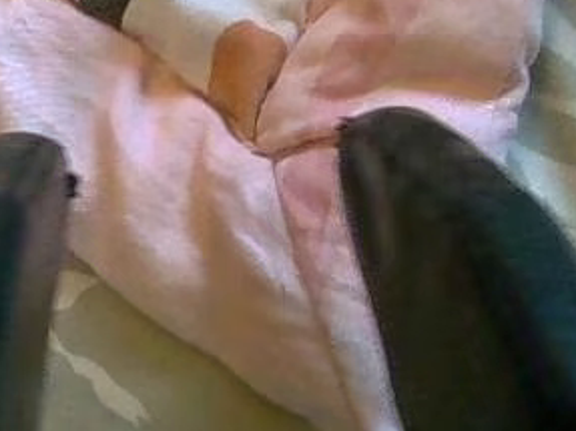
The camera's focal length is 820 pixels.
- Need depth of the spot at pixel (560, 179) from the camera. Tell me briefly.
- About 17.8 cm.
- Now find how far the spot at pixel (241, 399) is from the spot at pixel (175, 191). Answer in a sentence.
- It comes to 4.5 cm.
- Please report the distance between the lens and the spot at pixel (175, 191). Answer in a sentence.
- It's roughly 16.1 cm from the lens.
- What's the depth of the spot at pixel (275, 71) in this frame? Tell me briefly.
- 16.5 cm.
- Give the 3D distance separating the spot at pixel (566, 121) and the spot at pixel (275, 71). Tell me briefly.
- Roughly 6.5 cm in a straight line.
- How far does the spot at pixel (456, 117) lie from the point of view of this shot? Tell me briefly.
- 15.9 cm.
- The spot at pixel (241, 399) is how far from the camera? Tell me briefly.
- 17.0 cm.
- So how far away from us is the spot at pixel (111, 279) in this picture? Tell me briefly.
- About 16.6 cm.
